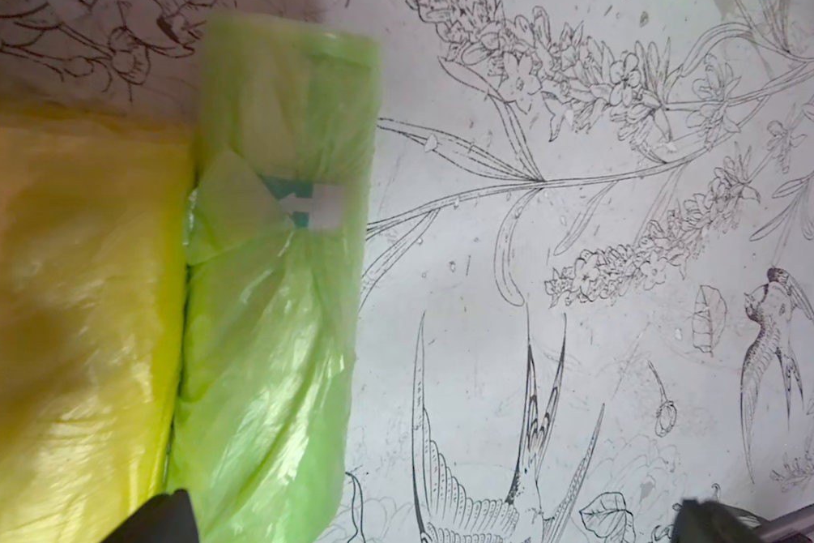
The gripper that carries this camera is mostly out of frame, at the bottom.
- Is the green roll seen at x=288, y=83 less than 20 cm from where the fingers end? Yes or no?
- yes
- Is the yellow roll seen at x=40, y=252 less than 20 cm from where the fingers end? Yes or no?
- yes
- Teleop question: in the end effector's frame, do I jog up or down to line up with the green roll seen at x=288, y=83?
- up
